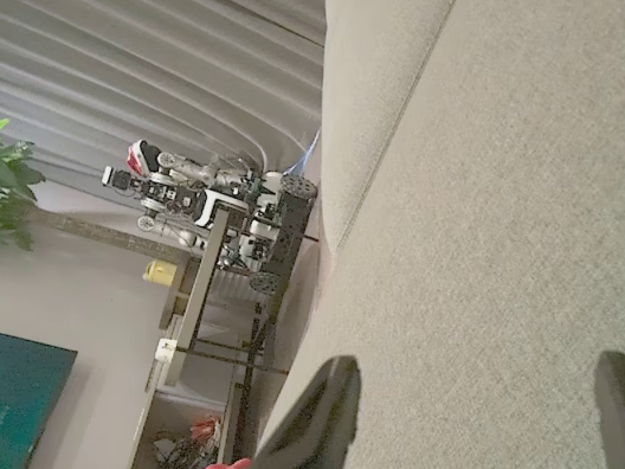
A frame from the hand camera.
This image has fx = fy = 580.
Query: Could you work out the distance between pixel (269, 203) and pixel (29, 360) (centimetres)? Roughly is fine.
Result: 139
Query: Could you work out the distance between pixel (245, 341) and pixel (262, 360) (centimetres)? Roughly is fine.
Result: 24
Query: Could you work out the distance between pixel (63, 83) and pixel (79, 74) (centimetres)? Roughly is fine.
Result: 13
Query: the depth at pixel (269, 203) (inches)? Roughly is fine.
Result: 135
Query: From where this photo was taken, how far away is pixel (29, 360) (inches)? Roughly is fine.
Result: 125
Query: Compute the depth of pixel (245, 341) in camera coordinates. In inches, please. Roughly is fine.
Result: 136
